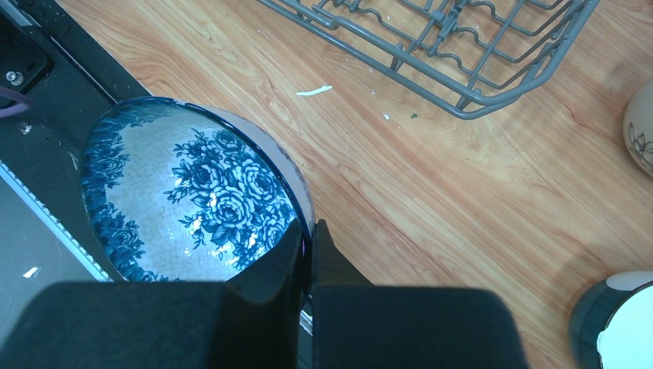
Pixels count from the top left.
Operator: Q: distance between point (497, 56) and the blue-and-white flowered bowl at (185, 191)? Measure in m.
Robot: Approx. 0.291 meters
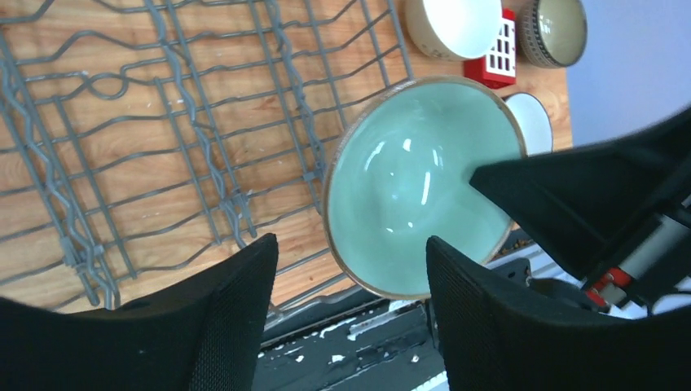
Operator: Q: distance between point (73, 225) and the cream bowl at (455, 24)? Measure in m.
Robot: Approx. 0.439 meters
